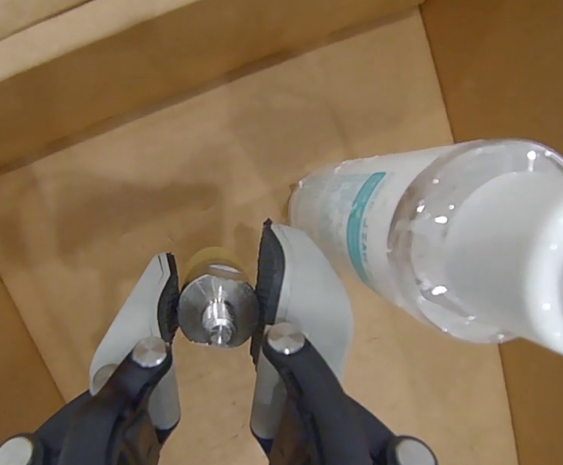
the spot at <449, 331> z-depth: 7.3 cm
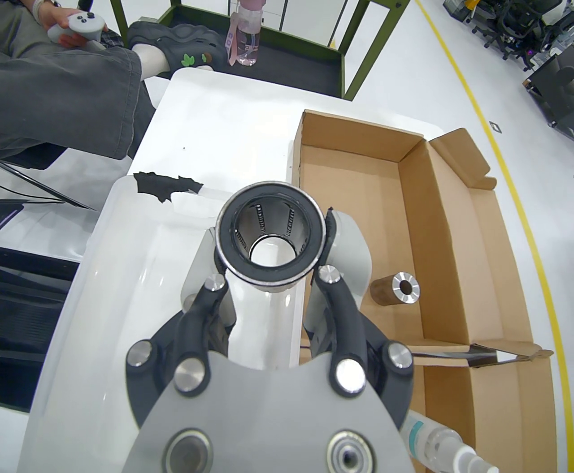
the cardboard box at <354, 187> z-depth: 36.4 cm
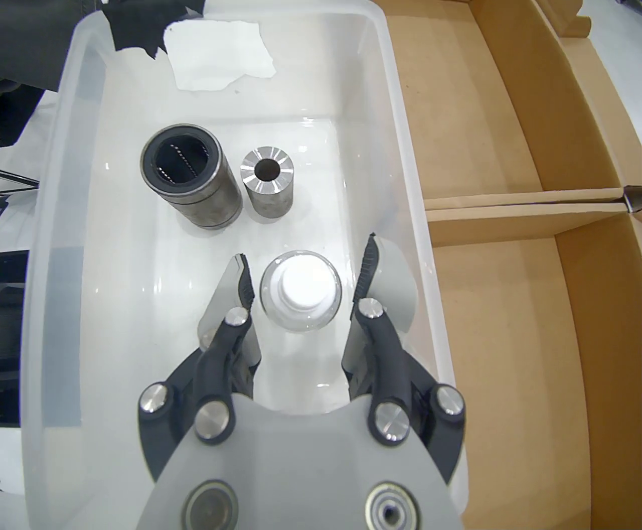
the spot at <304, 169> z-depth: 22.8 cm
